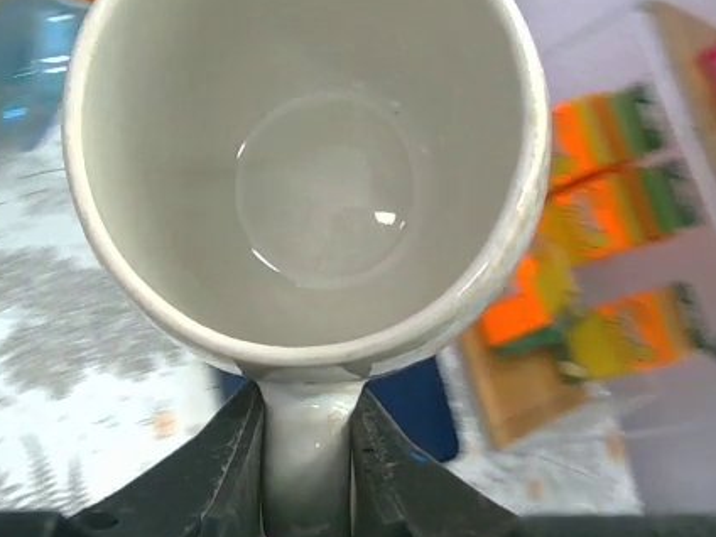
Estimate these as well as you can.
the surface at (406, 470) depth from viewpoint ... 93mm.
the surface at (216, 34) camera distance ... 141mm.
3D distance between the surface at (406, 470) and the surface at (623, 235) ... 593mm.
